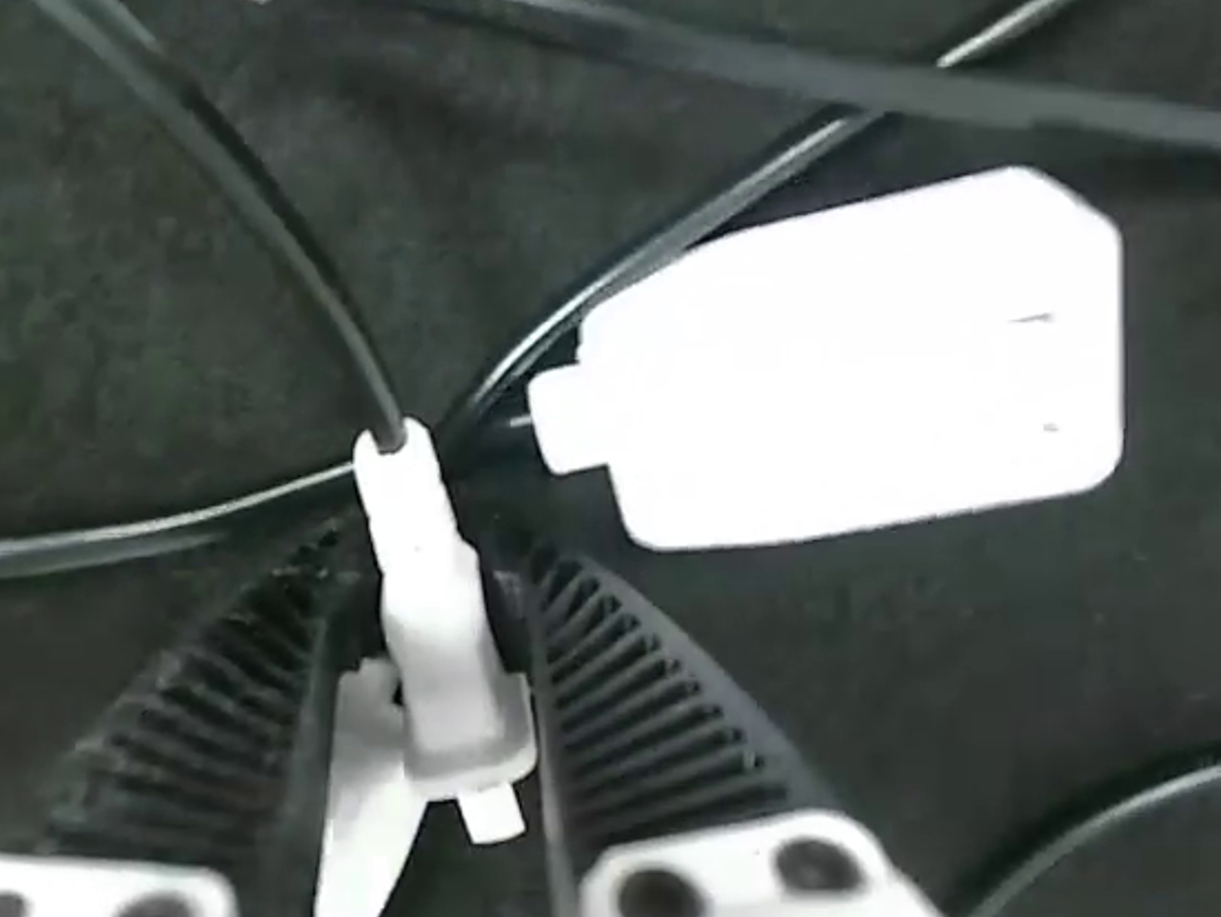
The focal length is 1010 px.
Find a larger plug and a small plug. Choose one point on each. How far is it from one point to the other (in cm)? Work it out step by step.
Larger plug: pixel (844, 374), depth ≈ 10.4 cm
Small plug: pixel (449, 707), depth ≈ 11.6 cm
Offset across the image ≈ 5.6 cm
Depth offset = 11.6 − 10.4 = 1.2 cm
Distance = √(offset across the image² + depth offset²) = √(5.6² + 1.2²) = 5.7 cm
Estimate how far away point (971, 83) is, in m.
0.108
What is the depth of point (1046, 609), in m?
0.136
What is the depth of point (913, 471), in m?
0.107
